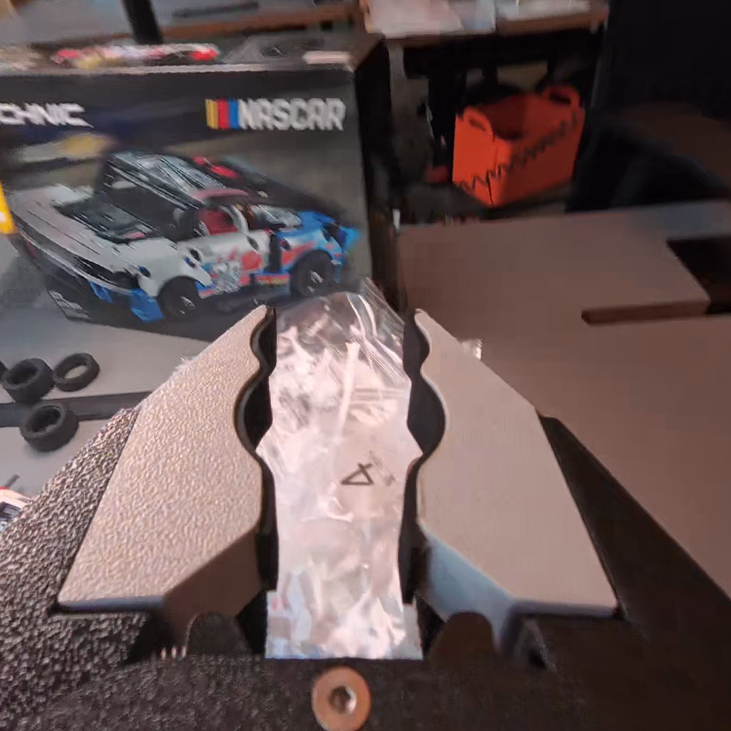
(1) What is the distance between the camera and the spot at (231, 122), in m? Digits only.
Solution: 0.315
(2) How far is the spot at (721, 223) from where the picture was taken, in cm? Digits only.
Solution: 52.9
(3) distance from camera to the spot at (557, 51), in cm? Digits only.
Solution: 156.1
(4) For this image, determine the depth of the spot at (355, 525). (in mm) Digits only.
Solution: 250
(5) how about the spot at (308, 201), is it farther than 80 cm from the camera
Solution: no
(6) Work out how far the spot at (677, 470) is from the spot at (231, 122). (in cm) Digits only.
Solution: 38.1
